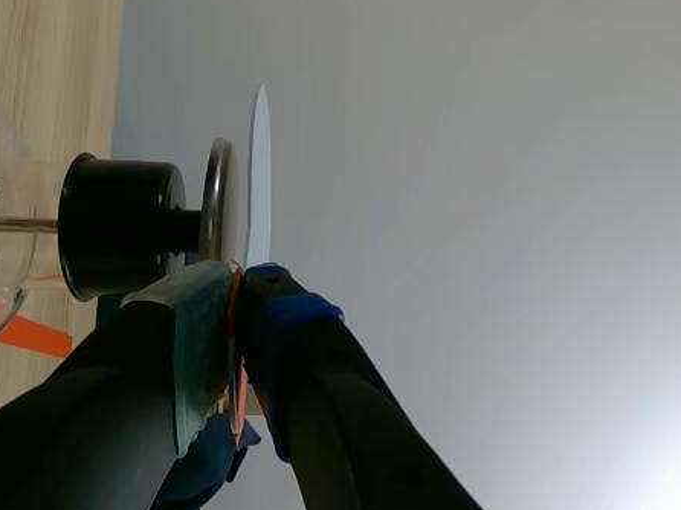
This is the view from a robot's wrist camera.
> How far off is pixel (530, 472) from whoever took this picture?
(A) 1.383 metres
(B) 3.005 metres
A
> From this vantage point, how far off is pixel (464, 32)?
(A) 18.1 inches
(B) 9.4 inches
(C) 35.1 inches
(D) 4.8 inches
C
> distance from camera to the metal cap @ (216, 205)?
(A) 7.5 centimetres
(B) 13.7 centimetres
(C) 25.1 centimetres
B
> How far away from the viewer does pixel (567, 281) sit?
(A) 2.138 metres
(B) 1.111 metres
B
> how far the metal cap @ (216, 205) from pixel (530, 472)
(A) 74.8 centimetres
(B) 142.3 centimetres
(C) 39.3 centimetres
B
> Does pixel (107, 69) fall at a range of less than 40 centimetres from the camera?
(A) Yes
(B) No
B
